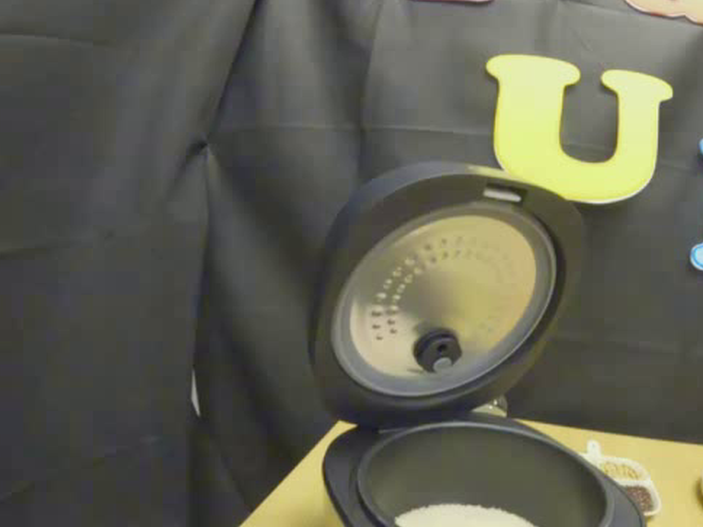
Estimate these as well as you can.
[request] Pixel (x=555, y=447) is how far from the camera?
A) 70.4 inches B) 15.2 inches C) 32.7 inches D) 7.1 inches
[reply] B) 15.2 inches
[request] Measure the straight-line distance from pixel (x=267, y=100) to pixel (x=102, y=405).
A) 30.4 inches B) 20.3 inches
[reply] A) 30.4 inches
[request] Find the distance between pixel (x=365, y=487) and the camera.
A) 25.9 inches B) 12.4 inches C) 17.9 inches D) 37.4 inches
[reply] B) 12.4 inches
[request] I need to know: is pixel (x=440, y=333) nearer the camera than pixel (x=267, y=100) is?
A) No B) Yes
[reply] B) Yes
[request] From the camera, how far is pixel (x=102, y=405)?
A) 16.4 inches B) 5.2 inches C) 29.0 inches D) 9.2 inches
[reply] C) 29.0 inches
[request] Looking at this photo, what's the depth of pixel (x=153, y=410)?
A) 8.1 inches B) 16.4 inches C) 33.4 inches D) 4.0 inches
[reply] C) 33.4 inches
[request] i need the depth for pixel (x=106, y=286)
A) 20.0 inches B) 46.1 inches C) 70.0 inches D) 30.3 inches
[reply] D) 30.3 inches
